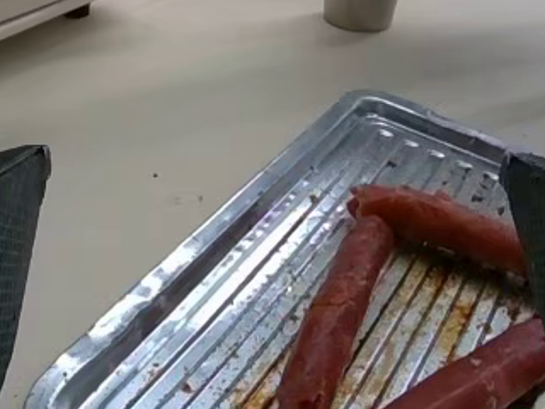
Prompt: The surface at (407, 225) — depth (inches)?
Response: Somewhere near 10.3 in.

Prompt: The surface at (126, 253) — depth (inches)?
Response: Somewhere near 9.8 in.

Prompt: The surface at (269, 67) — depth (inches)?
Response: Somewhere near 15.6 in.

